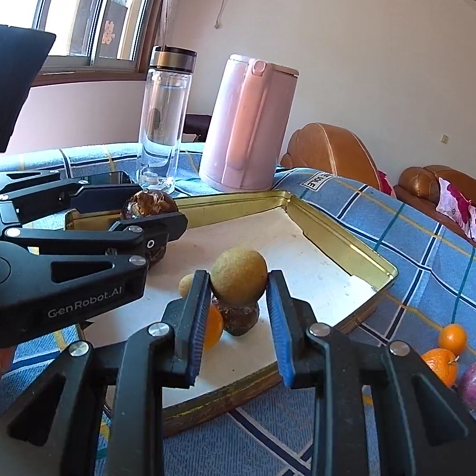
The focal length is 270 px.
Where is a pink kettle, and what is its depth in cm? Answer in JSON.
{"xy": [255, 94], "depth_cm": 32.5}
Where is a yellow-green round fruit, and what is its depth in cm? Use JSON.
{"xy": [238, 271], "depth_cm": 11.0}
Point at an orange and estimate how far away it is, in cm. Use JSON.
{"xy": [440, 360], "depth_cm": 15.1}
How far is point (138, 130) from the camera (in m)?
2.112
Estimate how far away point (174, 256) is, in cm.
26.3
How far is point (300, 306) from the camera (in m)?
0.092
